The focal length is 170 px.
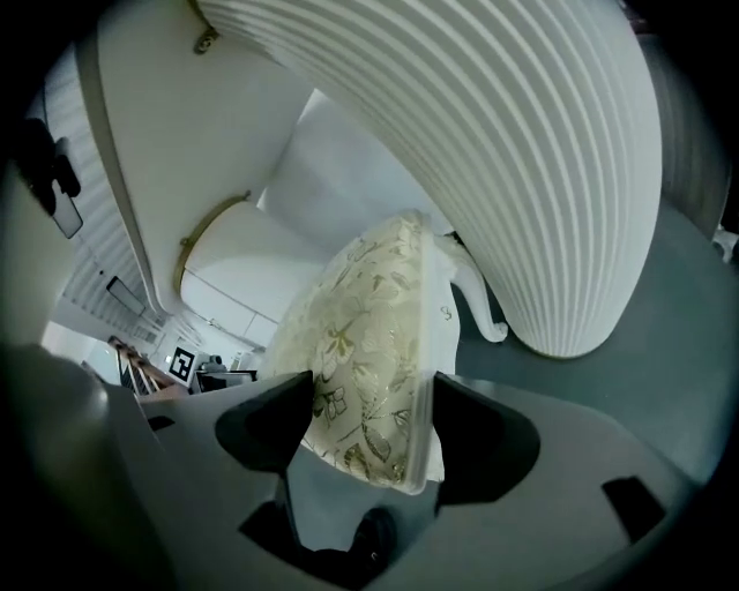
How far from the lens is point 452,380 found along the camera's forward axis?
0.216 feet

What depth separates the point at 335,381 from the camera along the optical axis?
8.6 cm

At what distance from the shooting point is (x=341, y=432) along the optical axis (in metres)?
0.077

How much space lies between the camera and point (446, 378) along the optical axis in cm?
6.9

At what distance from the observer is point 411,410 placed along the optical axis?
0.220ft

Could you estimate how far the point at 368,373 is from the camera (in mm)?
77

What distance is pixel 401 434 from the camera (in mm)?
64

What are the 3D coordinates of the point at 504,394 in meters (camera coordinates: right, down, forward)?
(0.047, 0.036, 0.047)

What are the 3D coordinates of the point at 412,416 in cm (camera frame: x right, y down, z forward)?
(1.9, 5.4, 6.6)

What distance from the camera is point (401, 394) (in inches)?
2.77

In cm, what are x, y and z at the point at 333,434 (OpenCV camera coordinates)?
(-2.1, 7.8, 8.0)

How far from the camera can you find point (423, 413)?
68 mm
